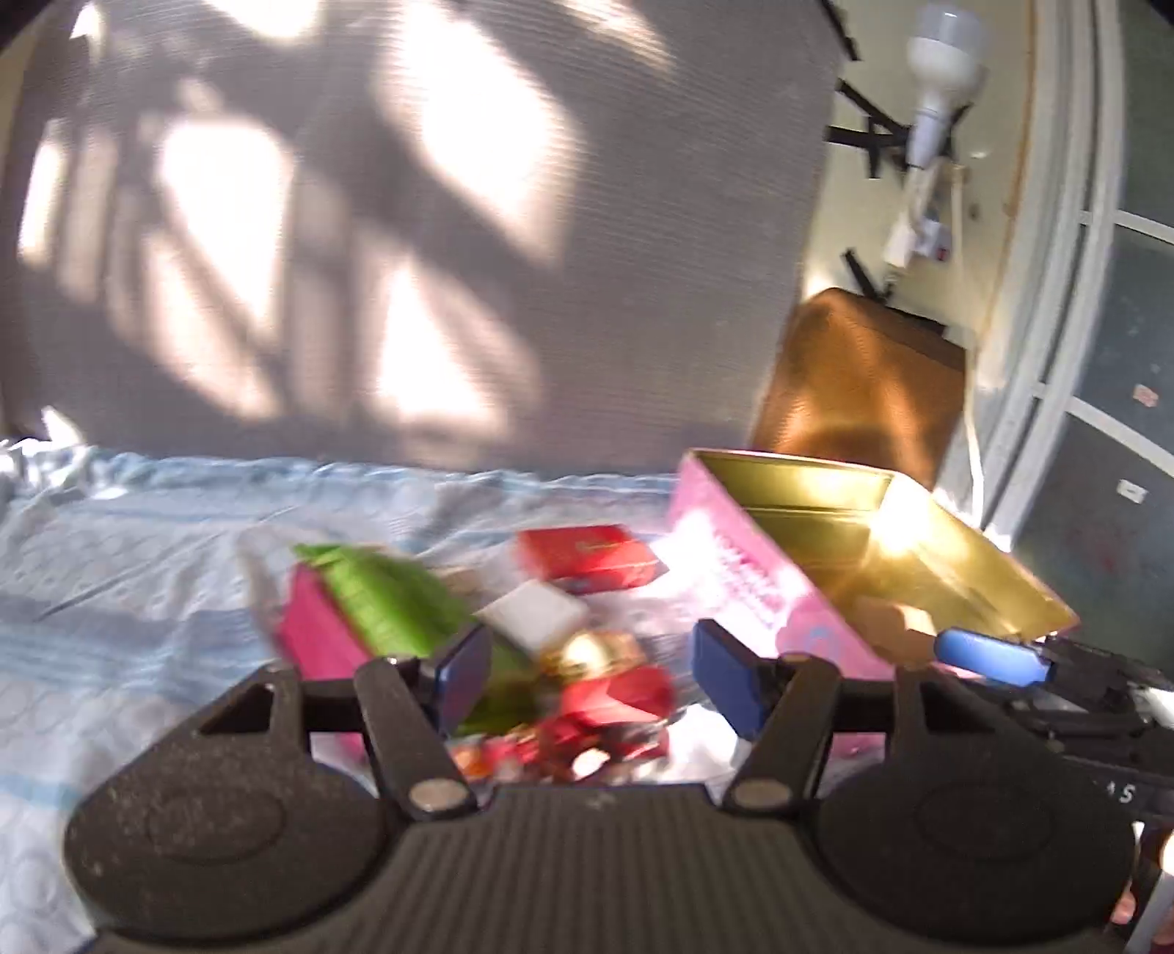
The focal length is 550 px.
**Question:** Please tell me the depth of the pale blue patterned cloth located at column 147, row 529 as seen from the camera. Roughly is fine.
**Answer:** 31 cm

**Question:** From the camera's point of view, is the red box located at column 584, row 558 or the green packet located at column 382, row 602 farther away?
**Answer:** the red box

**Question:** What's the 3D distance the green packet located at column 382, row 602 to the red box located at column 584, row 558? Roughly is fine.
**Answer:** 18 cm

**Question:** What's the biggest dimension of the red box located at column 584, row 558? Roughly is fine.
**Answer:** 10 cm

